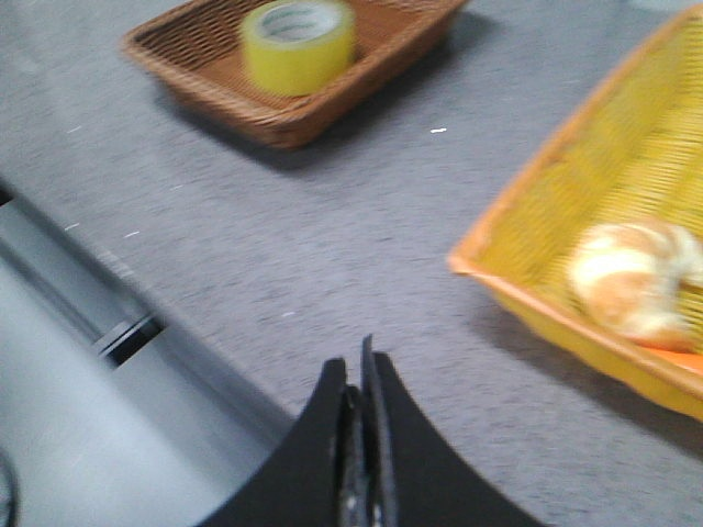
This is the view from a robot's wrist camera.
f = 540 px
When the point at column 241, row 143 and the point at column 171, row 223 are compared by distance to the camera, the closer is the point at column 171, row 223.
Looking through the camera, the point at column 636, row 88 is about 45 cm away.
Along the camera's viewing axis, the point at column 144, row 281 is 41 cm out.
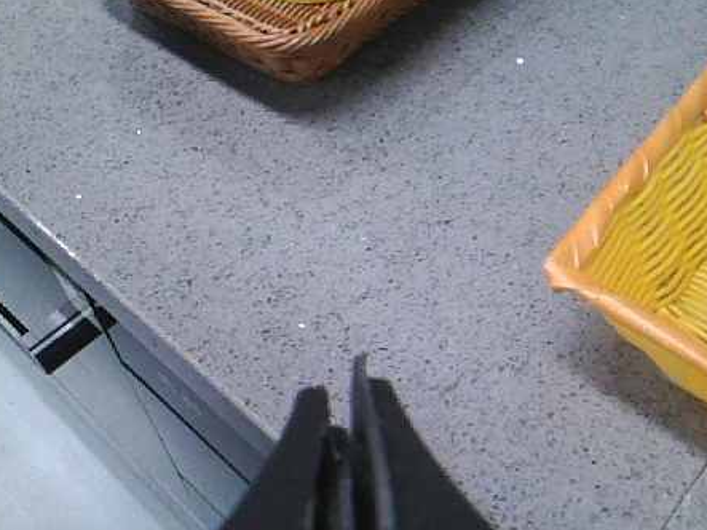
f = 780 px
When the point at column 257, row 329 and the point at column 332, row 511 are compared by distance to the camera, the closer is the point at column 332, row 511.
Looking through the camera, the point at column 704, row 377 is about 29 cm away.
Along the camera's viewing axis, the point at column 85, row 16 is 56 cm out.
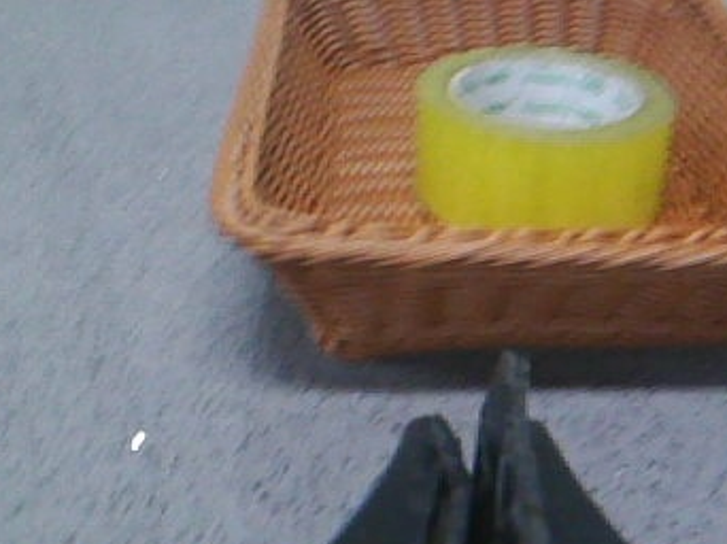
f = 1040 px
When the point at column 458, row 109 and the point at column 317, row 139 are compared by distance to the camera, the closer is the point at column 458, row 109.
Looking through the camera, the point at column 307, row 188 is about 44 cm away.
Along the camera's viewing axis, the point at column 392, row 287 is 34 cm out.
